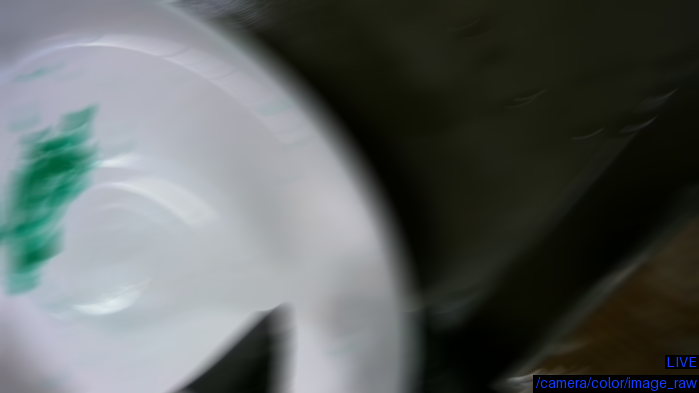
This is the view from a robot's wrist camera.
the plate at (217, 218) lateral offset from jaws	left 4cm
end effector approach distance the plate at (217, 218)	2cm
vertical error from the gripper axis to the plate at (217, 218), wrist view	up 2cm
